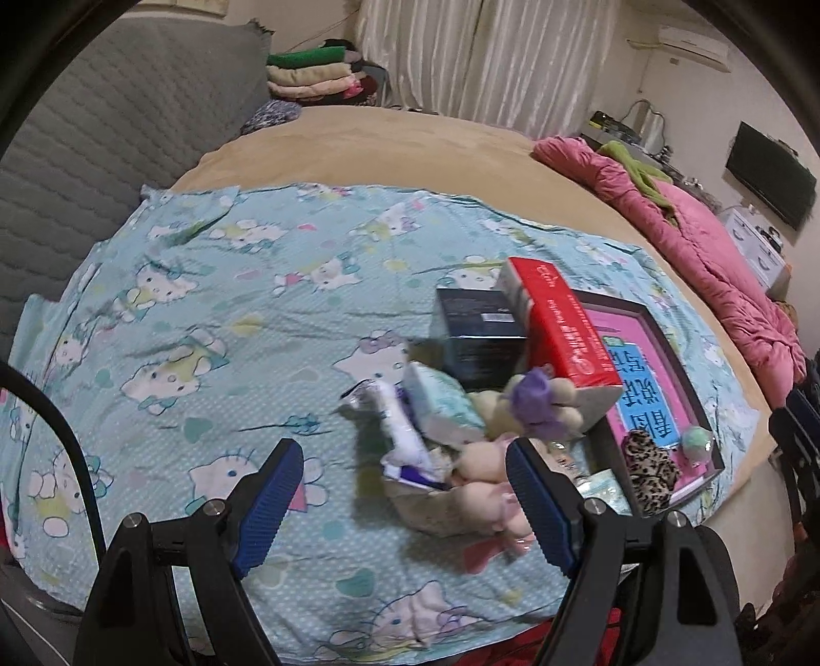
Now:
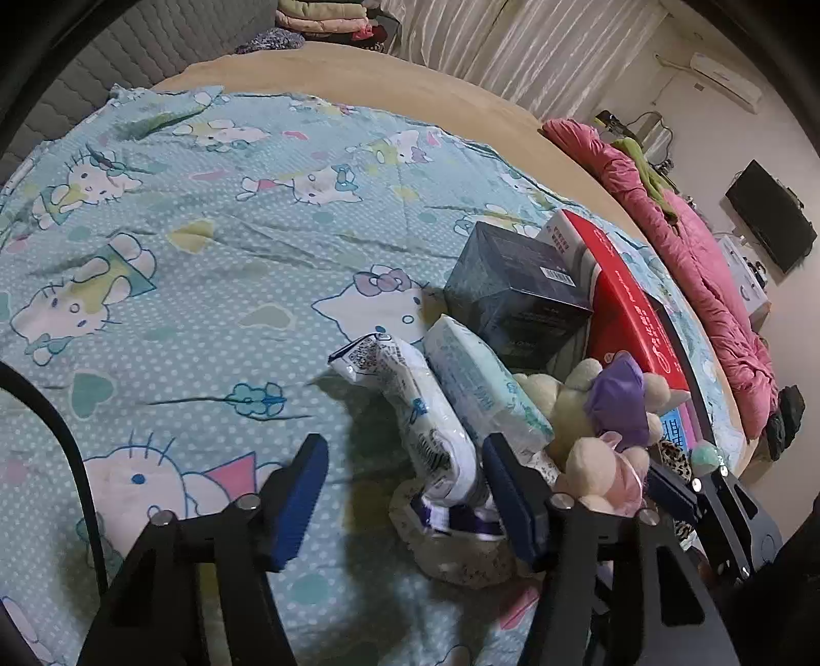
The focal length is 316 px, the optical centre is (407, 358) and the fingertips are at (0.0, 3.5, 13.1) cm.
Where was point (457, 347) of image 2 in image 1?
[416, 381]
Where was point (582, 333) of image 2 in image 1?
[525, 354]
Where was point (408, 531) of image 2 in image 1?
[393, 495]
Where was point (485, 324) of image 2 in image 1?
[447, 361]
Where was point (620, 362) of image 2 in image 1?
[530, 375]
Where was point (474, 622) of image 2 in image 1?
[443, 563]
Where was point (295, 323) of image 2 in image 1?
[322, 377]
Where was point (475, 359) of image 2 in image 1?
[424, 388]
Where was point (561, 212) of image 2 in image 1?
[510, 260]
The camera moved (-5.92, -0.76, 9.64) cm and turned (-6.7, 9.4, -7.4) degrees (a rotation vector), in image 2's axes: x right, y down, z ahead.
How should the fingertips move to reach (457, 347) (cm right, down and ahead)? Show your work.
Same point in image 1: (416, 381)
Lens distortion: small
Corrected for the turn = (416, 381) rotated by (6.7, -9.4, 7.4) degrees = (363, 342)
Shift in x = 363 - 457 = -94 px
Pixels from centre = 363 - 407 = -44 px
Depth = (focal length · move right - pixels from centre · move ahead) / shift = (316 · (-5.92) - (-44) · 9.64) / (-94) = (-1870.72 - (-424.16)) / (-94) = -1446.56 / (-94) = 15.4 cm
Right of the camera = (x - centre x) · depth / focal length = (457 - 407) · 15.4 / 316 = 2.4 cm
Down from the camera = (y - centre y) · depth / focal length = (347 - 358) · 15.4 / 316 = -0.5 cm
Offset = (right, down, depth) - fingertips = (2.4, -0.5, 15.4) - (0.0, 3.5, 13.1) = (2.4, -4.0, 2.3) cm
Between the fingers? no
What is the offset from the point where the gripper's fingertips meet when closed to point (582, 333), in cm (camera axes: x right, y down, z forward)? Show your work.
Same point in image 1: (525, 354)
Lens distortion: too large to triangulate
Depth by eye ≈ 19.6 cm
Right of the camera ≈ 12.3 cm
Down from the camera ≈ -1.7 cm
Offset = (right, down, depth) - fingertips = (12.3, -1.7, 19.6) - (0.0, 3.5, 13.1) = (12.3, -5.2, 6.5) cm
Between the fingers? no
